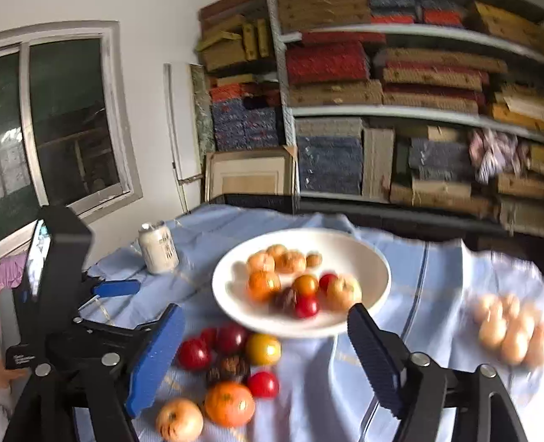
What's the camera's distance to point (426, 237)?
1.280 meters
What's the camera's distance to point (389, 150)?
1.274 meters
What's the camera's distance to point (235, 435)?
0.172 meters
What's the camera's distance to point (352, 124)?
1.312 meters
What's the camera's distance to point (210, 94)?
1.698 meters
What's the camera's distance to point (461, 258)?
0.363 meters
